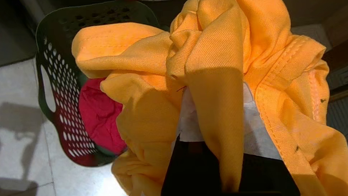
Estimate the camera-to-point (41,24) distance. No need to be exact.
I'd estimate 539 mm.
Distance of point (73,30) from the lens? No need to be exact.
That's 624 mm.
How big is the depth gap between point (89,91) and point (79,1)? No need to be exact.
Point (89,91) is farther by 122 mm.
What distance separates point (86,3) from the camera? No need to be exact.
The depth is 590 mm.
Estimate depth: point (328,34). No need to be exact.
Its depth is about 990 mm.
